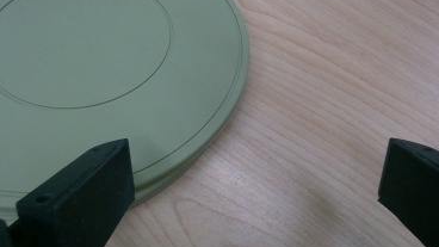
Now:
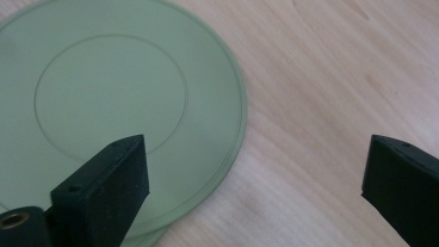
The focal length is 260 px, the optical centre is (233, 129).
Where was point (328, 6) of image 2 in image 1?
out of view
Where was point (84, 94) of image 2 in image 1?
[98, 6]
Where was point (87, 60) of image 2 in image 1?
out of view
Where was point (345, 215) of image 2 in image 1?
[417, 119]
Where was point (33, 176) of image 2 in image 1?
[47, 83]
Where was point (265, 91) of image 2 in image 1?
[293, 7]
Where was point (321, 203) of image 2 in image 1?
[385, 108]
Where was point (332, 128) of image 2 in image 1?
[376, 36]
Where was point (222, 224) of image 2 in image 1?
[274, 136]
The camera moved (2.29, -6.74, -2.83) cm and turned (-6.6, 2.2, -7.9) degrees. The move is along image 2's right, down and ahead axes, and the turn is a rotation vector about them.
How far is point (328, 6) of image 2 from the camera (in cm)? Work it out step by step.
Same point in image 1: out of view, so can't triangulate
Estimated depth ~ 23.4 cm
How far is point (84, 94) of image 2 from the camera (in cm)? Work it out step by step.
Same point in image 1: (98, 6)
Lens distortion: small
Without the rotation = (98, 6) rotated by (6.6, -2.2, 7.9) degrees = (97, -56)
Disparity in y = -56 - 94 = -150 px
Pixels from centre = -56 - 129 = -185 px
Depth = (focal length * move down - pixels from centre * move ahead) / disparity = (260 * (-6.74) - (-185) * (-2.83)) / (-150) = (-1752.4 - 523.55) / (-150) = -2275.95 / (-150) = 15.2 cm
